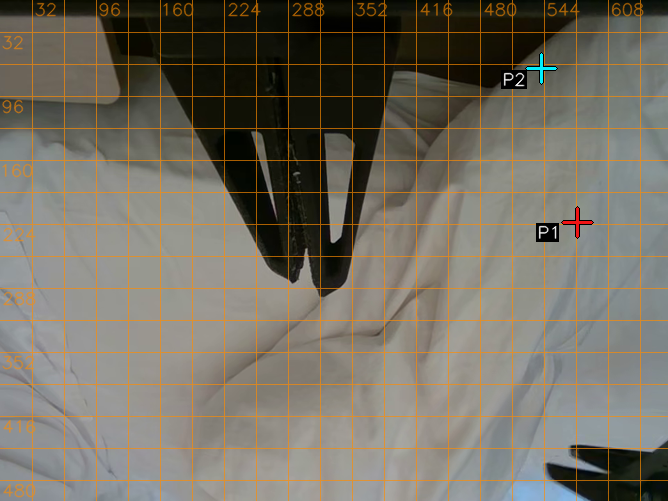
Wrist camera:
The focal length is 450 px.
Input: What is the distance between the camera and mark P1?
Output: 33.0 cm
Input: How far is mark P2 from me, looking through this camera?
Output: 33.5 cm
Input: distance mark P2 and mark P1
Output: 12.0 cm
